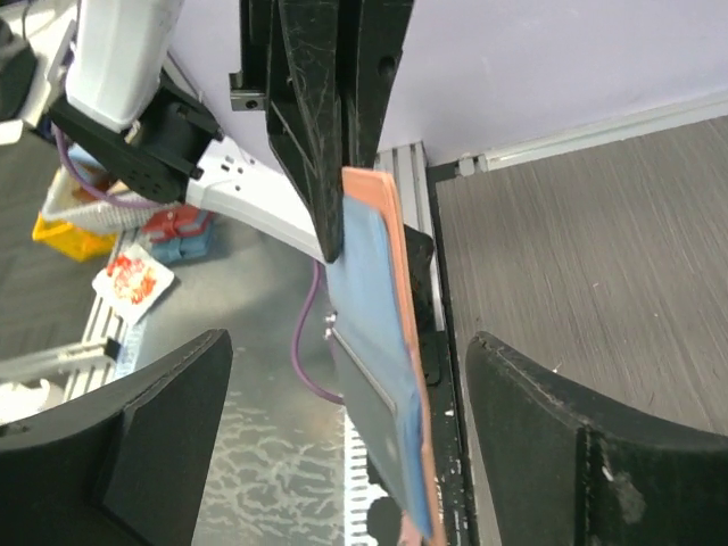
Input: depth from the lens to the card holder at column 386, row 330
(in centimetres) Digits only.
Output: 18.1
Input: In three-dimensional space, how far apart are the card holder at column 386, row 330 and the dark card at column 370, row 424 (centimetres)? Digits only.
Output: 7.0
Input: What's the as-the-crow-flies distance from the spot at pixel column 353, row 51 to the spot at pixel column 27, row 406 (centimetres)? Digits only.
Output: 80.2
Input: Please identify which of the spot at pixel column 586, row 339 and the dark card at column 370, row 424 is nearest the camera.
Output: dark card at column 370, row 424
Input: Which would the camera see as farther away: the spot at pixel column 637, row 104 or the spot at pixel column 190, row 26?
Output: spot at pixel column 637, row 104
